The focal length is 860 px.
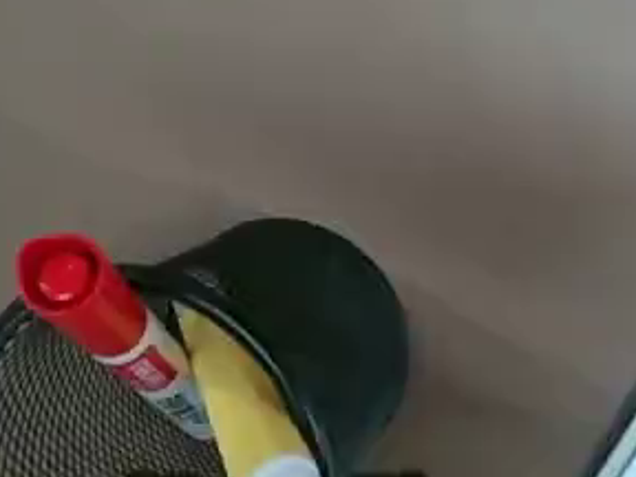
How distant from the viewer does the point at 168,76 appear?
273mm

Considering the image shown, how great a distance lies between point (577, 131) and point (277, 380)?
0.121 m

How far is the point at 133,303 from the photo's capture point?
0.166m

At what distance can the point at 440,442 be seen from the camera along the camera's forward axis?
0.867 feet

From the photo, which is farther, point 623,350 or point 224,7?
point 224,7

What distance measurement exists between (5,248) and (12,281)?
0.47 inches

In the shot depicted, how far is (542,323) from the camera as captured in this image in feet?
0.816

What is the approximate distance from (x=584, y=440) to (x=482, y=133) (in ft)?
0.313

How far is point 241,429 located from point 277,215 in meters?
0.112

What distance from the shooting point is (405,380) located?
10.24 inches

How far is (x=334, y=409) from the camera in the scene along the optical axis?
0.192 meters

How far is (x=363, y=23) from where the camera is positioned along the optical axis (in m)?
0.251

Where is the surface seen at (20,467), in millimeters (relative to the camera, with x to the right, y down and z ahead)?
(-72, 56, 208)

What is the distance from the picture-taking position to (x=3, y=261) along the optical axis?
30.3cm

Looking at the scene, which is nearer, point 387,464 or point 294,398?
point 294,398

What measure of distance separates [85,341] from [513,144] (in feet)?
0.450

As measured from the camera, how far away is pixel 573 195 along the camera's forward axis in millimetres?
240

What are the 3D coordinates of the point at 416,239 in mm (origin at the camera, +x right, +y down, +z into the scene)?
(30, 0, 256)

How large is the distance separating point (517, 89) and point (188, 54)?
102 millimetres

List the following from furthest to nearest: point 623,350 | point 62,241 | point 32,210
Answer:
point 32,210 → point 623,350 → point 62,241

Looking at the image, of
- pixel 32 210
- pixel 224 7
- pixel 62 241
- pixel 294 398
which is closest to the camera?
pixel 62 241

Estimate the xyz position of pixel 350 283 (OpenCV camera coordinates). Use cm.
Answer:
(0.9, 1.3, 24.3)
